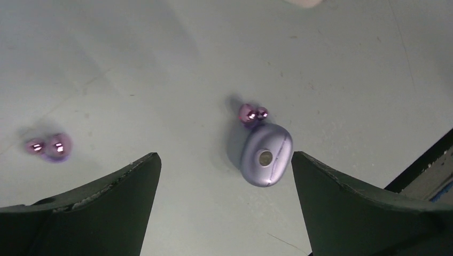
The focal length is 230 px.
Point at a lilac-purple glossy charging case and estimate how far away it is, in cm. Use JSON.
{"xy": [266, 156], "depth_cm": 21.4}
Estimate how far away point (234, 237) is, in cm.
25.4
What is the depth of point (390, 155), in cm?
30.2
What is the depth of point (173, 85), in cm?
20.1
